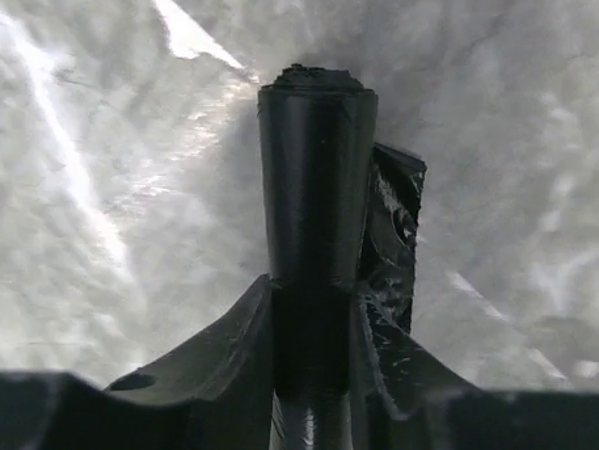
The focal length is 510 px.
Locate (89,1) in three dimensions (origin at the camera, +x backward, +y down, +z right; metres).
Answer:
(-0.133, -0.056, -0.053)

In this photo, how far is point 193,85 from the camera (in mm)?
139

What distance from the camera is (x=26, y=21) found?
0.135m

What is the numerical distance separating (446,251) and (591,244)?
0.045 m

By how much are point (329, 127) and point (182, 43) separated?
1.98 inches

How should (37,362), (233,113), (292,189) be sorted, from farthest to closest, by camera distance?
(37,362) > (233,113) > (292,189)

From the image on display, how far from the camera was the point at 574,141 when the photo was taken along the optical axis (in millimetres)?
140

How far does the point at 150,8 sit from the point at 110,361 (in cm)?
10.6

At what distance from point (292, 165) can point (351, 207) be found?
0.018 m

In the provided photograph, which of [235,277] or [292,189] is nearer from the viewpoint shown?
[292,189]

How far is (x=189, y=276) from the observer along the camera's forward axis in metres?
0.156

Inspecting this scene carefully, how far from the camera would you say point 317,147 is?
11.4cm

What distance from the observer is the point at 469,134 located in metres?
0.141

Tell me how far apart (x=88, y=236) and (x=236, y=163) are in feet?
0.160

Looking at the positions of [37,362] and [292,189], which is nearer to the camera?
[292,189]

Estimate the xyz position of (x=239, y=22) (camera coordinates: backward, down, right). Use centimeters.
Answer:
(-13.3, -5.2, -1.5)

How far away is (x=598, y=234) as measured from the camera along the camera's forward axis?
14.9 cm

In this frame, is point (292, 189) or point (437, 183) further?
point (437, 183)

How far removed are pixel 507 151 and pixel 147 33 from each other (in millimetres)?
102

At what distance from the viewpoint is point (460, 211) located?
14.8 cm

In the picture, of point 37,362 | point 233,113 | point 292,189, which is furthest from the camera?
point 37,362

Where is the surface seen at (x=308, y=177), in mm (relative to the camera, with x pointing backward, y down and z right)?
(-117, -11, 2)

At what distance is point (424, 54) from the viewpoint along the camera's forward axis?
13.4 centimetres
